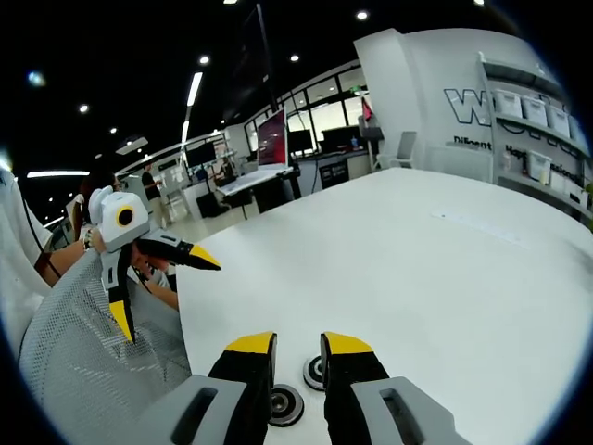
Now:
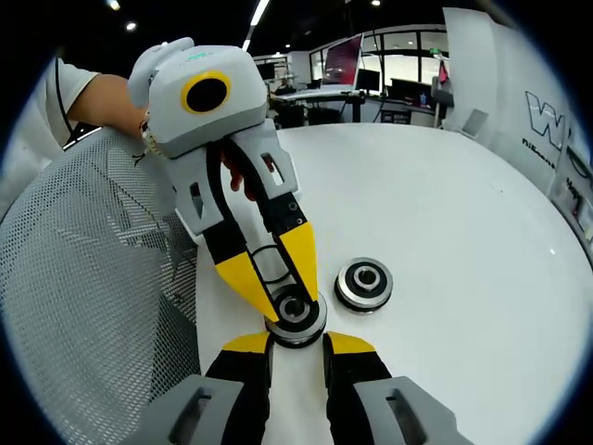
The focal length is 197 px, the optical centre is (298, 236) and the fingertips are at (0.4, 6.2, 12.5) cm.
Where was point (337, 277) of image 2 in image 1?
[303, 371]
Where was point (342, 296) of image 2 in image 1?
[310, 384]
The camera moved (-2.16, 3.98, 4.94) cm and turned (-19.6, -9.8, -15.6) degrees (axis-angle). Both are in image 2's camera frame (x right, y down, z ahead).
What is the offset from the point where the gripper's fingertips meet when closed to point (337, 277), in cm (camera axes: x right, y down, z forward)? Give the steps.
Same point in image 1: (303, 371)
Lens distortion: too large to triangulate
Depth by eye ≈ 14.4 cm
Right of the camera = (x - centre x) * depth / focal length = (337 - 298) * 14.4 / 197 = 2.9 cm
Down from the camera = (y - centre y) * depth / focal length = (277 - 236) * 14.4 / 197 = 3.0 cm
From the fingertips = (right, down, depth) - fingertips = (2.9, 3.0, 14.4) - (0.4, 6.2, 12.5) = (2.5, -3.2, 1.9) cm
Is that point where the fingertips would close? no
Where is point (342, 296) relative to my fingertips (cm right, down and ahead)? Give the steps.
Same point in image 1: (310, 384)
Lens distortion: too large to triangulate
Depth by eye ≈ 13.2 cm
Right of the camera ≈ 3.1 cm
Down from the camera ≈ 4.2 cm
From the fingertips = (right, down, depth) - fingertips = (3.1, 4.2, 13.2) - (0.4, 6.2, 12.5) = (2.7, -2.0, 0.7) cm
Is that point where the fingertips would close? no
